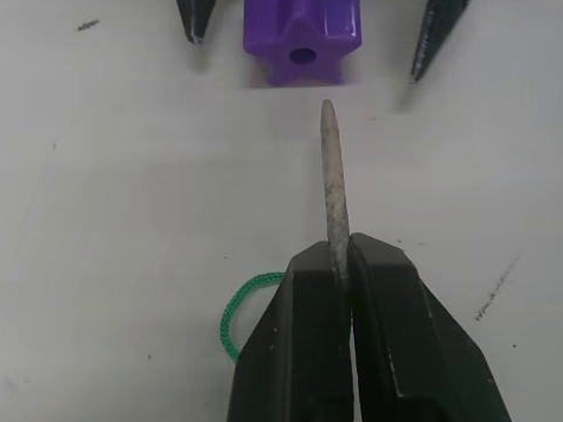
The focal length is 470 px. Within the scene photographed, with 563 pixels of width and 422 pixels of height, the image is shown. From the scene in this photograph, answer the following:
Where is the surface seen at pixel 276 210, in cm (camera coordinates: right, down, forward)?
(-0.1, 0.0, 12.5)

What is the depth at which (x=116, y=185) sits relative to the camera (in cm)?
13.0

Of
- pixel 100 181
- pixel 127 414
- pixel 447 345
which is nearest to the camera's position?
pixel 447 345

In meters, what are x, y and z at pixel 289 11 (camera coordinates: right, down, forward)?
(0.002, -0.049, 0.115)

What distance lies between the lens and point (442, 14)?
114mm

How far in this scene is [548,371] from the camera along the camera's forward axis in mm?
106

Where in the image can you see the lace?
(333, 189)

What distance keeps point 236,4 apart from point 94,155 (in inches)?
2.59

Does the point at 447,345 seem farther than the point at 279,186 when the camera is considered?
No

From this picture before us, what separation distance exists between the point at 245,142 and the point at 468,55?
0.07m

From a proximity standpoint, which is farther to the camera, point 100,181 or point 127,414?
point 100,181

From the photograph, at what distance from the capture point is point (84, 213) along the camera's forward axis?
12.8 cm

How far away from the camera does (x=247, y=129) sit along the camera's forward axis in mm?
133

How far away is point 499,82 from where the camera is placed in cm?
13.4

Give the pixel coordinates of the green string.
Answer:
(229, 309)

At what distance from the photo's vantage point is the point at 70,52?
148 mm

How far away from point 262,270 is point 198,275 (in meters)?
0.02

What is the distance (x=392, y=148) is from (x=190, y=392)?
82 mm

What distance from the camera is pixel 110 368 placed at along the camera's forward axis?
0.11m
